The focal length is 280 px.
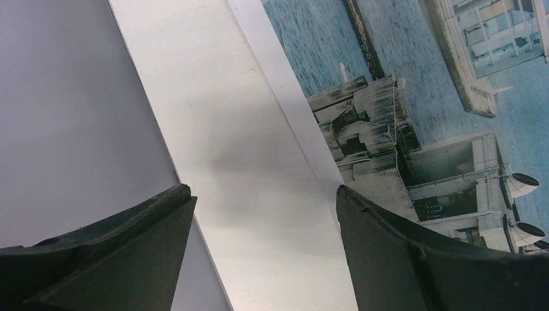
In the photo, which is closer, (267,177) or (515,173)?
(515,173)

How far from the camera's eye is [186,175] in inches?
7.33

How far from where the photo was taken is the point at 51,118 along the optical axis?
0.193m

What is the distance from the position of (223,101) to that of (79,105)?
0.355 ft

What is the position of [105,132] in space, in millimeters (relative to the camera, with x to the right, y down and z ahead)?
(-115, -18, 191)

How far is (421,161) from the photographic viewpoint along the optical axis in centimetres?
12.9

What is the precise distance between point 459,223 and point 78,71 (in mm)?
235

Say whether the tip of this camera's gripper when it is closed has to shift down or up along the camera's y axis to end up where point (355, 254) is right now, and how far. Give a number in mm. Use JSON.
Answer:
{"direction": "down", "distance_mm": 22}

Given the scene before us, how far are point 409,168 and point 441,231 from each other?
39mm

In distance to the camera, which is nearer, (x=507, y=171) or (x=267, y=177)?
(x=507, y=171)

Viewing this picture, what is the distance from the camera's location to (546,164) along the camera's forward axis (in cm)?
11.2

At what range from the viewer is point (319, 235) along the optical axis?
17.0 cm

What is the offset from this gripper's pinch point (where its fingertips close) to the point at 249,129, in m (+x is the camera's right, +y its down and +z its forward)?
(-0.008, -0.033, 0.005)

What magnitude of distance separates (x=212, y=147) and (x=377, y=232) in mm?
109

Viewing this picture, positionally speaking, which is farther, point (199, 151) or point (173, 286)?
point (199, 151)

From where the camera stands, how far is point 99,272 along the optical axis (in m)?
0.071

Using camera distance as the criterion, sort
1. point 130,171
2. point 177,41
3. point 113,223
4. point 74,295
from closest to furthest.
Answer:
1. point 74,295
2. point 113,223
3. point 177,41
4. point 130,171

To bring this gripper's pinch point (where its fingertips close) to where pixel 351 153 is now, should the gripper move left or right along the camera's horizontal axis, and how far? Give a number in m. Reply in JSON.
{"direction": "right", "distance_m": 0.044}

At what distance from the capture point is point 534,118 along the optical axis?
4.22 inches

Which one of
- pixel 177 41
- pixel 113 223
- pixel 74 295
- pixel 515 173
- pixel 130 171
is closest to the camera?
pixel 74 295

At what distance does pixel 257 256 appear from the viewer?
0.648 feet

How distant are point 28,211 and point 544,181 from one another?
308mm

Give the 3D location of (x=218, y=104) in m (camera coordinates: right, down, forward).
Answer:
(-0.030, -0.030, 0.154)

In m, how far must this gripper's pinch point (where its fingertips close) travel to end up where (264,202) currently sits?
0.026

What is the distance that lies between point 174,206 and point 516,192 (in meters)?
0.149

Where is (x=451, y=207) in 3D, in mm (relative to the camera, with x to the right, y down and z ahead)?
(86, 23, 133)

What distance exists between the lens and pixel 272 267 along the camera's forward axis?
0.197 m
